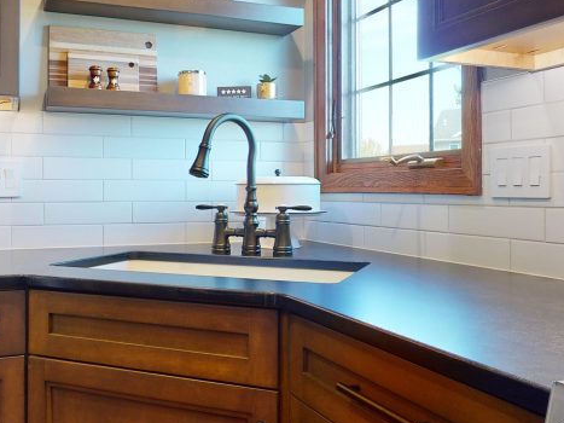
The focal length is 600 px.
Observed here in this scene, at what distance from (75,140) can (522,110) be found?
1.43 m

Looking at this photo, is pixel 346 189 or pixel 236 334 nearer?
pixel 236 334

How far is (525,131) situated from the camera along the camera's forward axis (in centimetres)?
142

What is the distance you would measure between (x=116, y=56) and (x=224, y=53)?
0.42 metres

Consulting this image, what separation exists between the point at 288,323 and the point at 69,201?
1161 millimetres

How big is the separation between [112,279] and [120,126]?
0.91m

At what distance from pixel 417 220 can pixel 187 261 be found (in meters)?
0.72

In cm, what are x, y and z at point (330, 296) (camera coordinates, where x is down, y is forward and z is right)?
(16, 116, 9)

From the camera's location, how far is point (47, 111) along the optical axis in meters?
2.02

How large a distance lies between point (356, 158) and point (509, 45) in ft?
3.13

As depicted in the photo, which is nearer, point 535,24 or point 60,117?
point 535,24

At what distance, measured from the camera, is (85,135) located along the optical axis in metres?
2.07

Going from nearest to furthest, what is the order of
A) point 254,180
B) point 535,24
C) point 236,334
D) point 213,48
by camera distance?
point 535,24
point 236,334
point 254,180
point 213,48

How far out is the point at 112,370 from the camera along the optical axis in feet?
4.52

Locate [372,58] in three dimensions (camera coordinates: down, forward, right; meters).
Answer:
(-0.54, 2.14, 0.32)

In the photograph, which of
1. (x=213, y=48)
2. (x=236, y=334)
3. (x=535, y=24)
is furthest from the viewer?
(x=213, y=48)

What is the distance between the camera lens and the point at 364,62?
2.19 metres

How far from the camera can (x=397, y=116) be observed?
2.00 metres

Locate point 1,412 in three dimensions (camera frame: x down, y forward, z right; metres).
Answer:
(0.49, 1.42, -0.68)

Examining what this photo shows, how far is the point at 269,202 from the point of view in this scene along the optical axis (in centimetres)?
193

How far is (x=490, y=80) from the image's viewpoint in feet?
4.99

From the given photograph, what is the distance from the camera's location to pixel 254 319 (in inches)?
49.3
